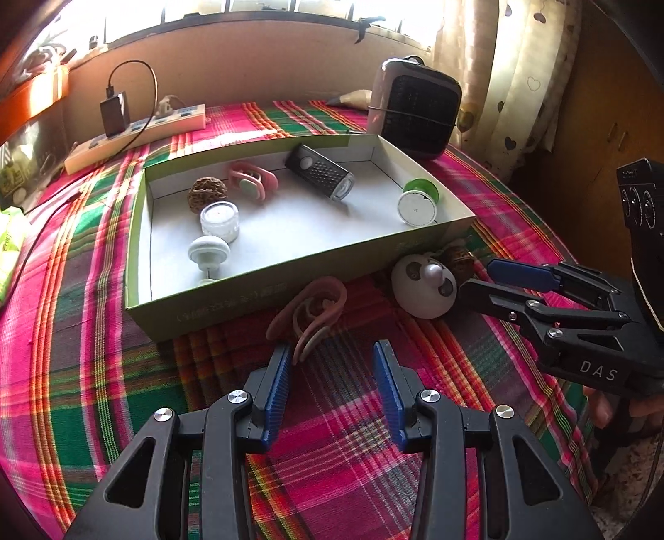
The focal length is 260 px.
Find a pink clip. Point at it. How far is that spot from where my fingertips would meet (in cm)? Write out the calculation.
Where the fingertips would meet: pixel (331, 349), depth ~ 13.1 cm
Pink clip: pixel (319, 304), depth ~ 13.7 cm
Forward = object depth - fingertip depth = 13.7 - 13.1 = 0.6 cm
Right of the fingertips ~ -0.7 cm
Down from the fingertips ~ -2.3 cm
Distance = sqrt(forward**2 + right**2 + down**2) = sqrt(0.6**2 + (-0.7)**2 + (-2.3)**2) = 2.5 cm
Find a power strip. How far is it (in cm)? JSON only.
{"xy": [190, 119], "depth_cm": 27.3}
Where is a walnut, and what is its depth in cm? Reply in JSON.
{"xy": [208, 190], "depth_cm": 15.8}
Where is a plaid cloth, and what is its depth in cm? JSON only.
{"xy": [335, 439], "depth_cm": 10.5}
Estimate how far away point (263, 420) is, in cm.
7.1
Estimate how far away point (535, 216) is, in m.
0.306
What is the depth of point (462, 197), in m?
0.271
